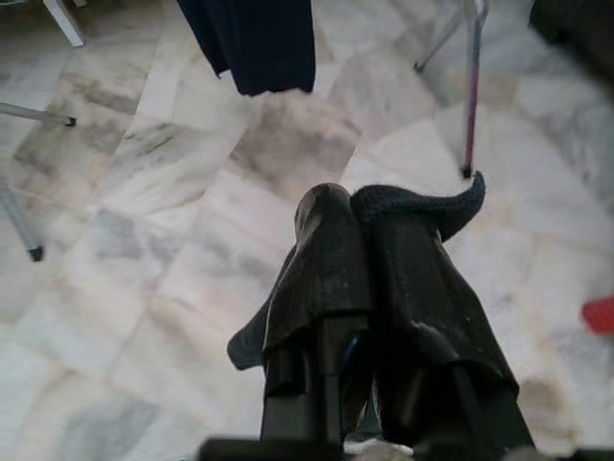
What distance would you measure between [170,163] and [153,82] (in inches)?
13.26

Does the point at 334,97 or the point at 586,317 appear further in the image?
the point at 334,97

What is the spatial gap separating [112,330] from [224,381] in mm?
279

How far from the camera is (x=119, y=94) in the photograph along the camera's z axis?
1176 mm

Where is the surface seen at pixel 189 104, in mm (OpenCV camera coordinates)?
(-342, -355, 1131)

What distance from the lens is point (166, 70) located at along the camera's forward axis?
121.1 cm

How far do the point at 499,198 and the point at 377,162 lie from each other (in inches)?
11.72

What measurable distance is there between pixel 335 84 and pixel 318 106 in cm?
9.8

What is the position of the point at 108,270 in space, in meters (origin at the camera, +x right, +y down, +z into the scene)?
(-0.461, 0.102, 0.904)

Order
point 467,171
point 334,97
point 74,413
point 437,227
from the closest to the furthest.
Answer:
point 437,227 < point 74,413 < point 467,171 < point 334,97

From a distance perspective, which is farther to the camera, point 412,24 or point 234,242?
point 412,24

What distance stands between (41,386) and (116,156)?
0.582 m

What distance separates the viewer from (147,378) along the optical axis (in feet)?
2.589

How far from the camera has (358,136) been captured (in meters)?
1.026

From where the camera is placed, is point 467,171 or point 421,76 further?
point 421,76

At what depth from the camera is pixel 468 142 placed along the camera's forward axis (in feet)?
2.877

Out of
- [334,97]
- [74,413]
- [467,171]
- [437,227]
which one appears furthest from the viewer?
[334,97]

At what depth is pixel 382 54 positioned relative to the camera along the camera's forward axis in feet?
3.833

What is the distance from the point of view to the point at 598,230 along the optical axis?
86.2 cm

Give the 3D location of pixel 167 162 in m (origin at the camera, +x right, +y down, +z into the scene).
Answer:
(-0.372, -0.169, 1.035)

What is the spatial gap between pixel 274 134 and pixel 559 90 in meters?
0.777

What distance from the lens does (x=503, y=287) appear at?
824 mm

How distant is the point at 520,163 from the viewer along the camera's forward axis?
0.947 metres
